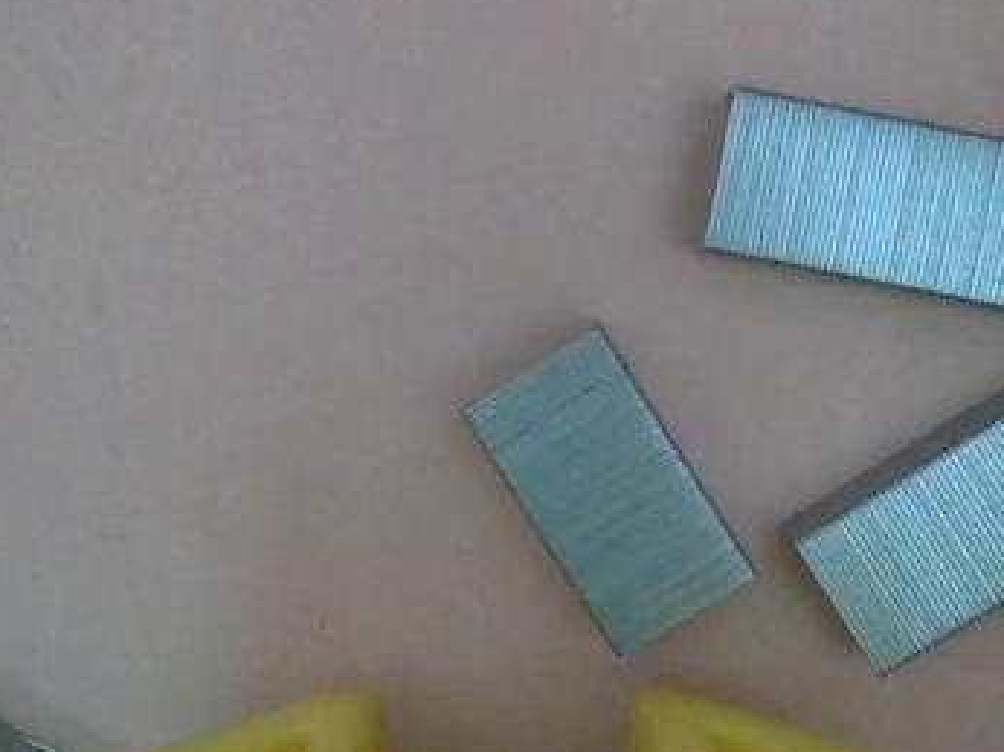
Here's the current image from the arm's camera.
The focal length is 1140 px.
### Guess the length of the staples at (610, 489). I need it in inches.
about 0.9 inches

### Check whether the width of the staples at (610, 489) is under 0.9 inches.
yes

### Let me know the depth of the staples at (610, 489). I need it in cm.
about 8.6 centimetres

